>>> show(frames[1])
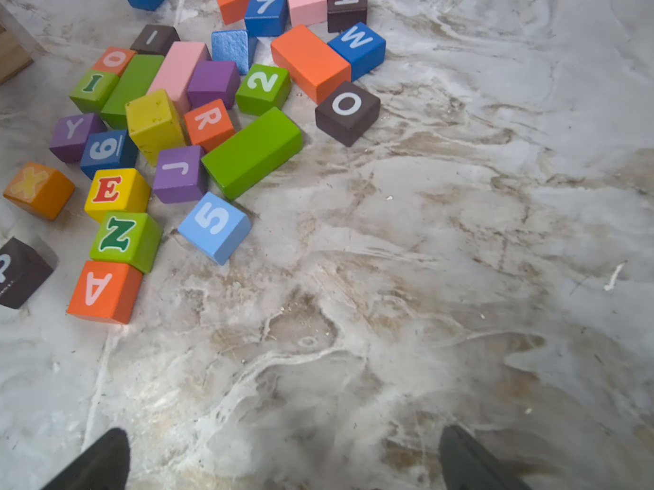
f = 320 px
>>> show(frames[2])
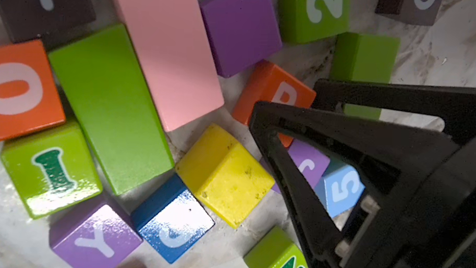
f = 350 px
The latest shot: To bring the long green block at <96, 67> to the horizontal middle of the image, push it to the right.
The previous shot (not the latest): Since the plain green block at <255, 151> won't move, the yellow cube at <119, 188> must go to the right in the image to meet it.
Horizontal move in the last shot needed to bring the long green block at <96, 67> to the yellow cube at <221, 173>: right.
